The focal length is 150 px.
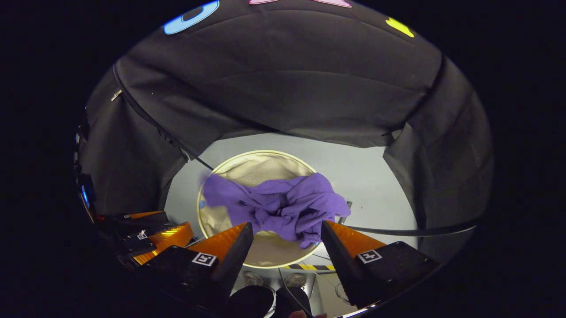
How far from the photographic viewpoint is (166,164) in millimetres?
840

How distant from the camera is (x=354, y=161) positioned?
0.823 m

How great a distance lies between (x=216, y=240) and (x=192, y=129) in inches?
37.83

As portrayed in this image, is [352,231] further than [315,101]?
No

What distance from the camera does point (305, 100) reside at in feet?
2.105

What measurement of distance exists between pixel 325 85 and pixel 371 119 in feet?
1.322

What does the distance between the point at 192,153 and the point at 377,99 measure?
1.329m

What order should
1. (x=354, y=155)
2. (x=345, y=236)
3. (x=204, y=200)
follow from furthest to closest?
1. (x=354, y=155)
2. (x=204, y=200)
3. (x=345, y=236)

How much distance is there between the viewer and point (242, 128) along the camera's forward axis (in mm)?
931

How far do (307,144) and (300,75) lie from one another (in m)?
0.500

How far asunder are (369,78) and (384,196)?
0.757 metres

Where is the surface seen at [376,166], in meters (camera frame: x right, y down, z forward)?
(0.612, 0.030, 0.796)

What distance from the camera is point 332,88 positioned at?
0.550 meters

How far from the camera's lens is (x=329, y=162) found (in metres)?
0.835

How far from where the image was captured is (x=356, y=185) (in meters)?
0.753

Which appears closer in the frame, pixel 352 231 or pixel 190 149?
pixel 352 231

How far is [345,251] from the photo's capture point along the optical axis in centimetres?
8.3

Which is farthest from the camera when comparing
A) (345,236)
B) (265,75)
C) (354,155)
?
(354,155)

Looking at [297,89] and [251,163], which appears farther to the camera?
[297,89]

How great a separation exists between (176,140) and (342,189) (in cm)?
118.8

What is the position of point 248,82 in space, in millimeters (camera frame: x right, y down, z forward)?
(-172, -440, 564)

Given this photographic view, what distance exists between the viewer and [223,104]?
68.3cm

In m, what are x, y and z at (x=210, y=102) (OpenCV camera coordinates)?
(-0.415, -0.384, 0.653)
